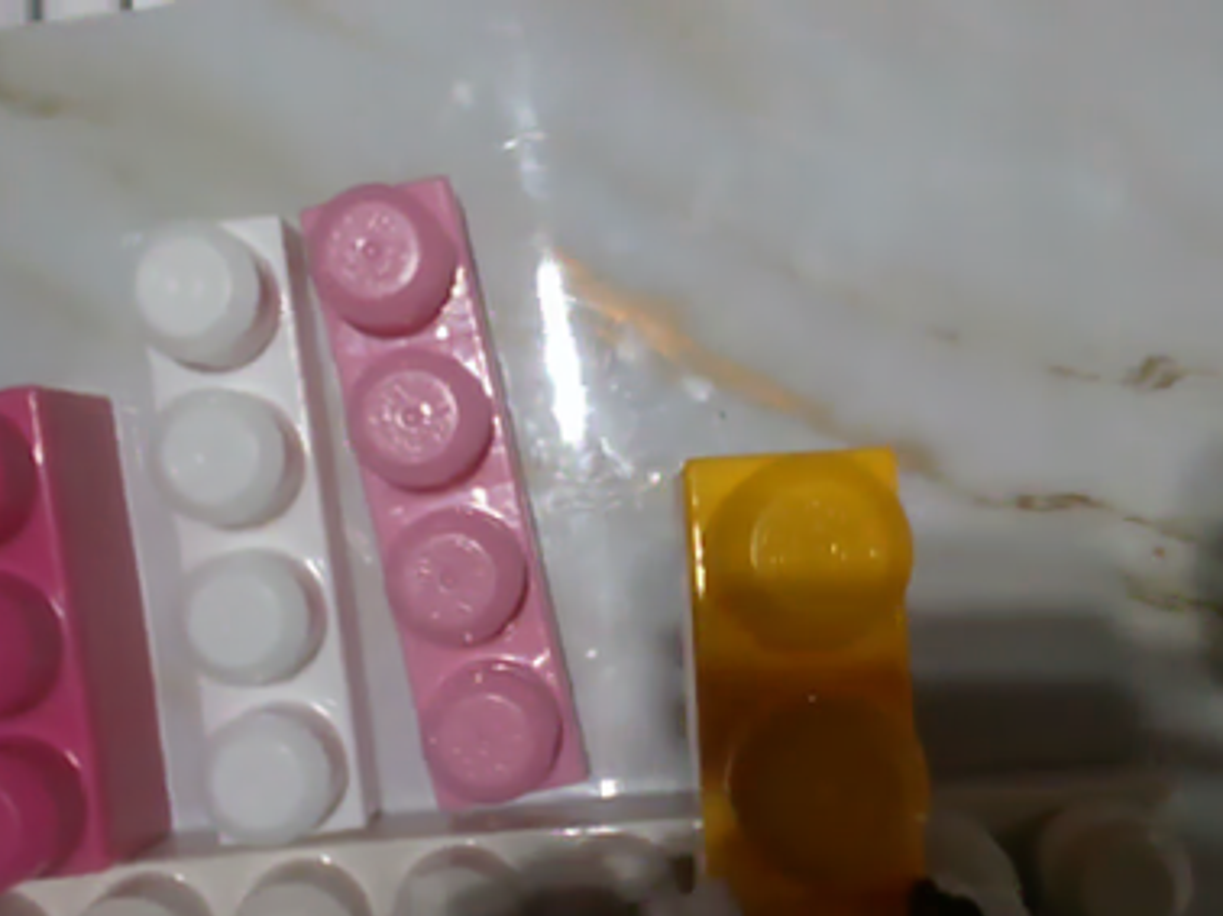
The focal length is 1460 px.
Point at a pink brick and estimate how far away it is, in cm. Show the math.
Pixel: (389, 247)
Edge pixels: (374, 184), (512, 797)
Size in the image = sqrt((512 - 374)^2 + (797 - 184)^2) = 628 px
Actual size: about 12.0 cm
Distance = focal length * actual size / size in the image = 1460 * 12.0 / 628 = 27.9 cm
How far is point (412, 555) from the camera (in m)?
0.284
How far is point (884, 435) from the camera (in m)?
0.311
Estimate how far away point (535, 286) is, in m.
0.311
